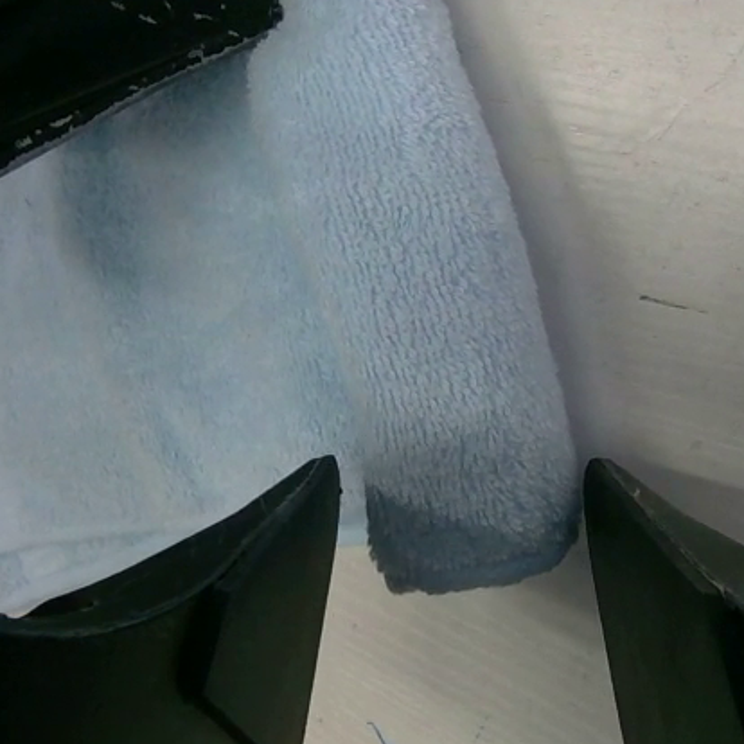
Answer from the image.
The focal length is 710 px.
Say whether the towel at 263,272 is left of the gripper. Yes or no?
Yes

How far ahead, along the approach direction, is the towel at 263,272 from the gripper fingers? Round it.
5 cm

